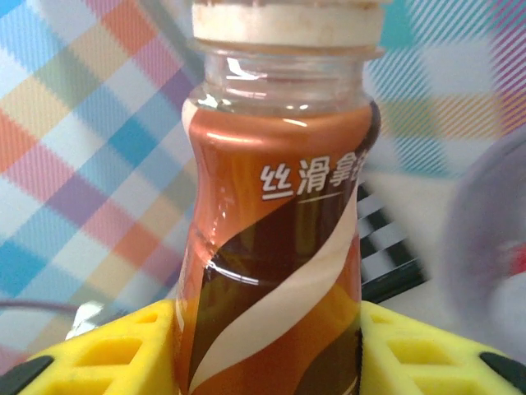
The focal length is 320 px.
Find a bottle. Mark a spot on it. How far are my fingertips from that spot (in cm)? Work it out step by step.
Where the fingertips would meet: pixel (264, 320), depth ≈ 9.3 cm
Bottle: pixel (282, 121), depth ≈ 6.0 cm
Ahead = object depth - fingertip depth = 6.0 - 9.3 = -3.3 cm
Right of the fingertips ≈ 0.3 cm
Down from the fingertips ≈ -4.9 cm
Straight-line distance = sqrt(ahead^2 + right^2 + down^2) = sqrt((-3.3)^2 + 0.3^2 + (-4.9)^2) = 5.9 cm
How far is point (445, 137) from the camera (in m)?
0.554
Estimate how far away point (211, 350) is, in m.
0.069
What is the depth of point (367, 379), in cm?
7.1
